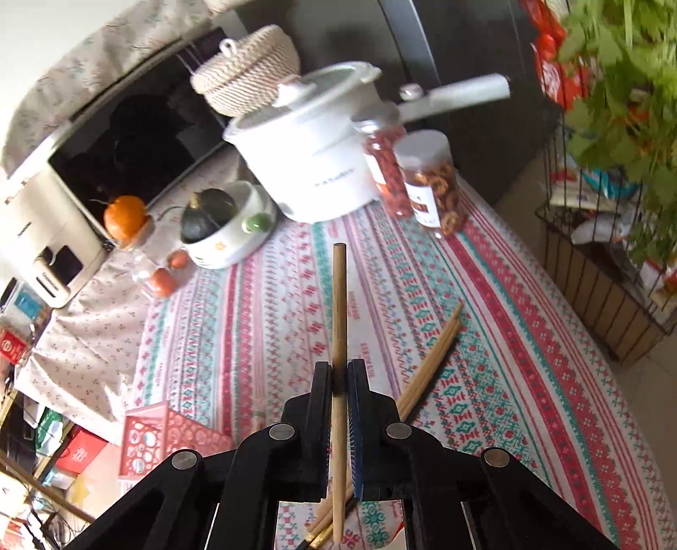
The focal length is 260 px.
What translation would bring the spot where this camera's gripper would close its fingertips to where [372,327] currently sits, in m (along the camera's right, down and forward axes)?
(0.035, 0.010, 0.195)

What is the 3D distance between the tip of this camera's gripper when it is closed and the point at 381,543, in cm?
18.4

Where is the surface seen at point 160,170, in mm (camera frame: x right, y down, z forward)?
(-379, -241, 538)

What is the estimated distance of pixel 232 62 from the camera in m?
0.33

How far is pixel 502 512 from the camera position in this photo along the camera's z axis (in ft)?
0.15

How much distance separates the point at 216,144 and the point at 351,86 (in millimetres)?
408

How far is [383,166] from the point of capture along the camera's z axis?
0.35 metres

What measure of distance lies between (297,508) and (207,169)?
27.00 inches

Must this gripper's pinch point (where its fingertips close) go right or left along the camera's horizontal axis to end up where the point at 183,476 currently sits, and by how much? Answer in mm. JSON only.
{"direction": "left", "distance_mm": 39}

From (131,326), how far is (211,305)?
400 mm

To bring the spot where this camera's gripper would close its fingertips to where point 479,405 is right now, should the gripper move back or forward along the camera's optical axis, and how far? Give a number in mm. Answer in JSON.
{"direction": "forward", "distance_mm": 98}

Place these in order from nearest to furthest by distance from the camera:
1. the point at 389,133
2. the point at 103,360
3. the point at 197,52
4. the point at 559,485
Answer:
1. the point at 559,485
2. the point at 389,133
3. the point at 197,52
4. the point at 103,360

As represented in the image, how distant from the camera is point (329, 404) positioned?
0.09 meters

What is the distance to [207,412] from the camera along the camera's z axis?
32.7cm

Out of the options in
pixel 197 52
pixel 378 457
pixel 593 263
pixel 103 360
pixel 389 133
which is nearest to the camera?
pixel 378 457

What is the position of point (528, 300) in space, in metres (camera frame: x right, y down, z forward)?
(0.188, 0.016, 0.262)

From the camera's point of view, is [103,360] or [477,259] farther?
[103,360]

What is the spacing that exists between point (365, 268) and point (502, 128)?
0.60m

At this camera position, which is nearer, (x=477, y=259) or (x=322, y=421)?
(x=322, y=421)

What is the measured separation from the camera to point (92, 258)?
552 millimetres

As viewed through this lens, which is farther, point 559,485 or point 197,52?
point 197,52

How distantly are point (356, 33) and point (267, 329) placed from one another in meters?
0.62

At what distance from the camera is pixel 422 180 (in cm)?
30.1

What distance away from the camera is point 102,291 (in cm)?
57.4

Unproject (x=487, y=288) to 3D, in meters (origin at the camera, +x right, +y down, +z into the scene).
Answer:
(0.154, 0.005, 0.293)

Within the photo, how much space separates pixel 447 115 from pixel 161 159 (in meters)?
0.59

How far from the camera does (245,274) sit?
0.47 m
